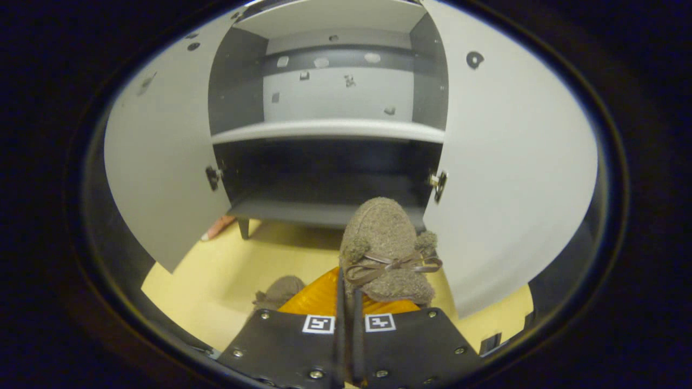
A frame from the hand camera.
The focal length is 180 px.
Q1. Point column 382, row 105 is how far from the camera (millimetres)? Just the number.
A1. 459

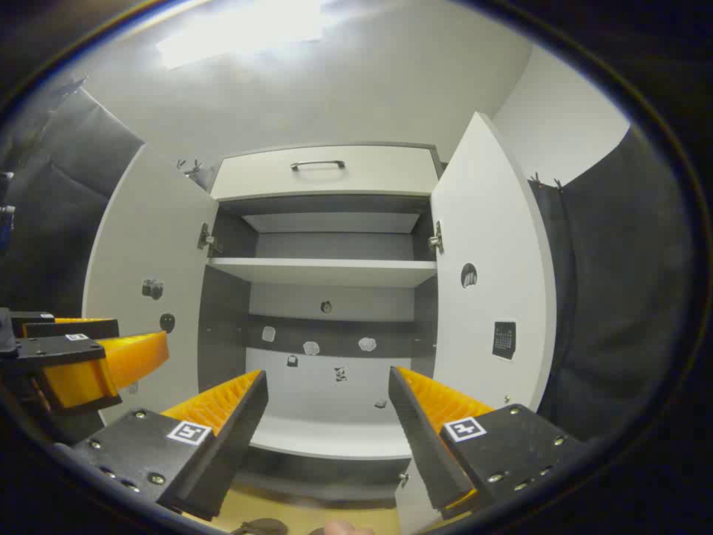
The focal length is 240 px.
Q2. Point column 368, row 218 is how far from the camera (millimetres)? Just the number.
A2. 610

